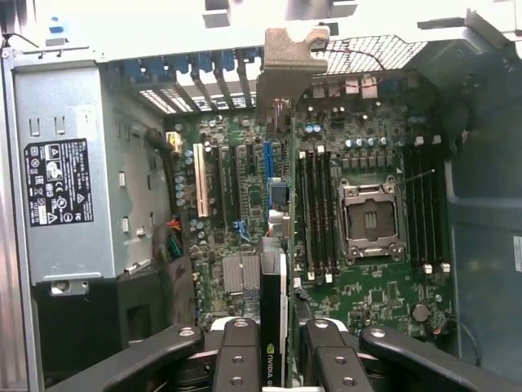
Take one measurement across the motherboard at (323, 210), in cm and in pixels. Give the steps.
Physical size ≈ 30.8 cm
Edges: (186, 219), (444, 204)
Size in the image = √((444 - 186)² + (219 - 204)²) = 258 px
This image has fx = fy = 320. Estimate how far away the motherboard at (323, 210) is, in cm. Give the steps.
Distance = focal length · physical size / size in the image = 320 · 30.8 / 258 = 38.2 cm
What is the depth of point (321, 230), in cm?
37.9
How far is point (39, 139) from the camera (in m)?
0.244
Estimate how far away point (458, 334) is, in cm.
37.1
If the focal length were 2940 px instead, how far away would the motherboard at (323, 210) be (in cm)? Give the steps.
Distance = focal length · physical size / size in the image = 2940 · 30.8 / 258 = 351.0 cm
